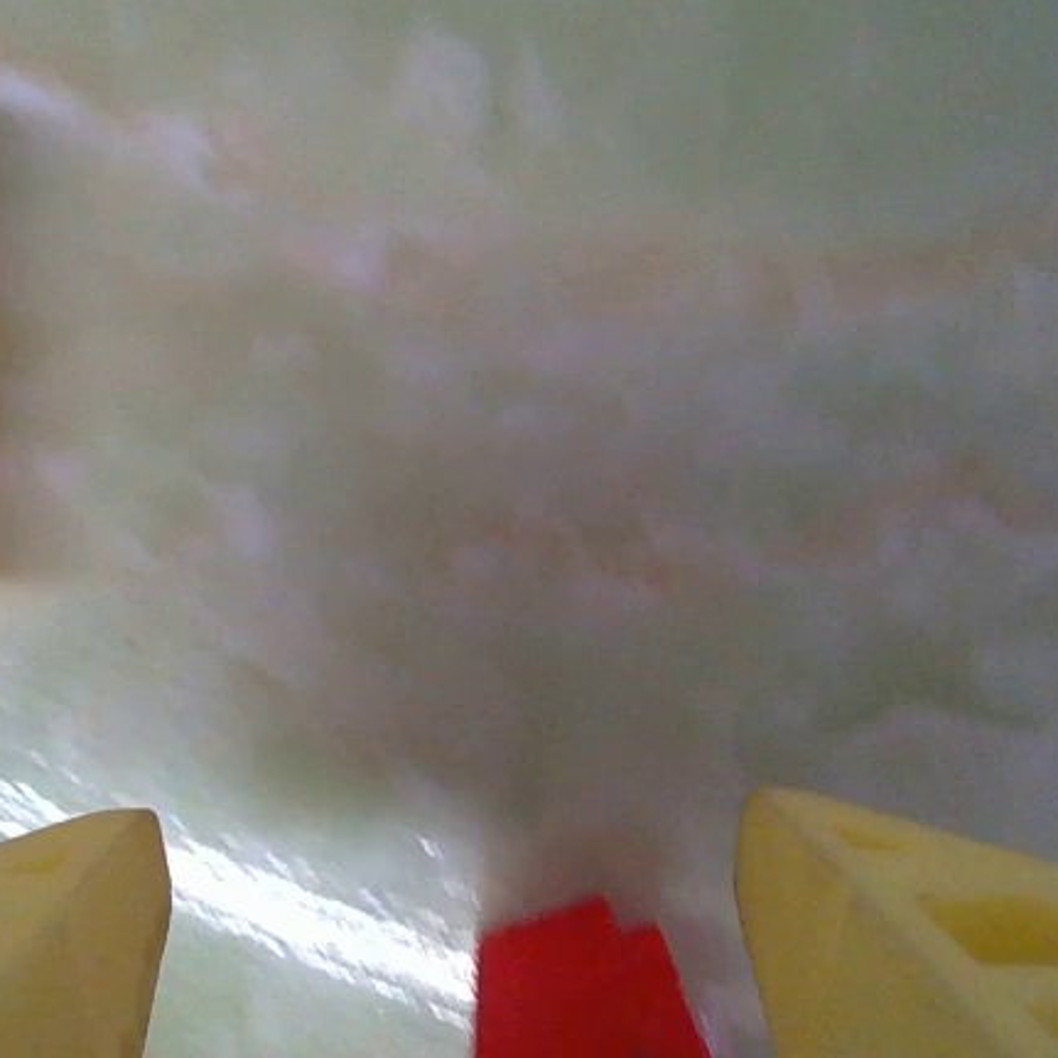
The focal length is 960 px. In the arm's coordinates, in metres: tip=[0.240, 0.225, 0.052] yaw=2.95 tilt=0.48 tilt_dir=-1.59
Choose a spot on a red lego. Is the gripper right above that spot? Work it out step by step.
Red lego: at (583, 983)
Spot straight below the gripper: (473, 744)
Gap right in the image ≈ 0.013 m
Gap up in the image ≈ -0.026 m
Image right, in the arm's axes = (cos(yaw), sin(yaw)) = (cos(2.95), sin(2.95)) = (-0.982, 0.190)
Image up, in the arm's axes = (-sin(yaw), cos(yaw)) = (-0.190, -0.982)
Move = gap right * image right + gap up * image up = 0.013 * (-0.982, 0.190) + (-0.026) * (-0.190, -0.982) = (-0.008, 0.028) m
Target = tip + move = (0.240, 0.225) + (-0.008, 0.028) = (0.232, 0.253) m
Length of the move = sqrt((-0.008)^2 + 0.028^2) = 0.029 m
Lined up (within 0.02 m)? 0.029 >= 0.02, so no
